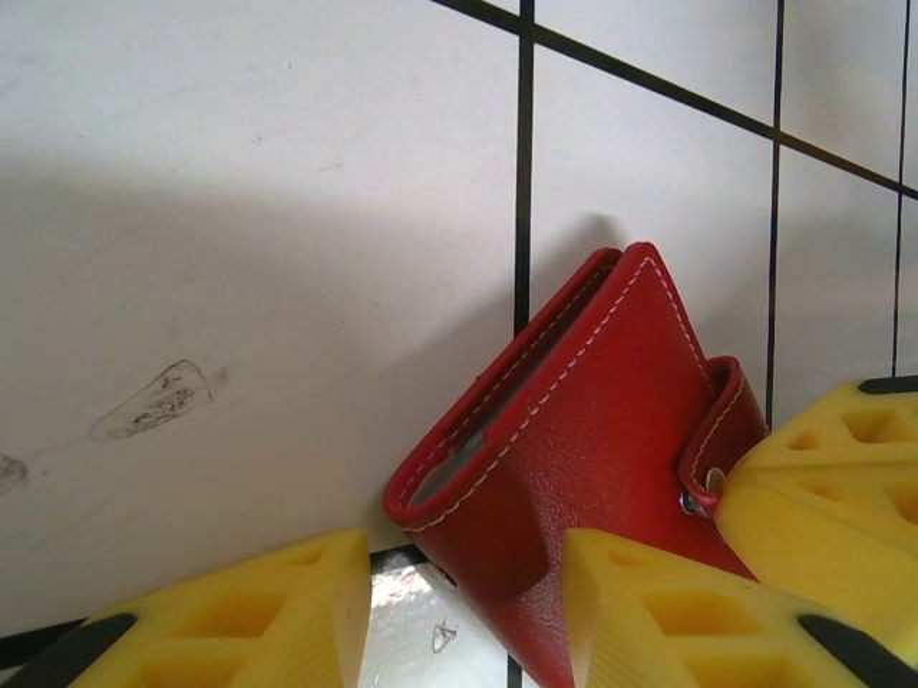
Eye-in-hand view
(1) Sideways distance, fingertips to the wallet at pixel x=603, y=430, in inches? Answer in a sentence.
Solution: The lateral shift required before the jaws line up with the wallet at pixel x=603, y=430 is 1.0in right.
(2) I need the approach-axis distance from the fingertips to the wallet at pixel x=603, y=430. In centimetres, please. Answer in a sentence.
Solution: In the pointing direction, the distance still to close between the jaws and the wallet at pixel x=603, y=430 is 2.0cm.
